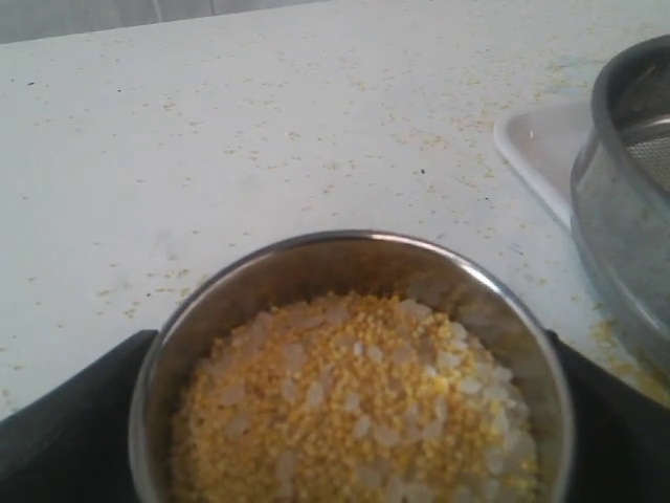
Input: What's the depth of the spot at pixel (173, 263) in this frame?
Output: 206 mm
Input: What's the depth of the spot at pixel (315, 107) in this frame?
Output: 302 mm
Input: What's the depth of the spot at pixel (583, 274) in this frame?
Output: 200 mm
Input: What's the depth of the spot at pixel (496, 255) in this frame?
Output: 208 mm
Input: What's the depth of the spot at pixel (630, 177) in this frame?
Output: 142 mm
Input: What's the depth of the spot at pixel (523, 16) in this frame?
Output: 403 mm
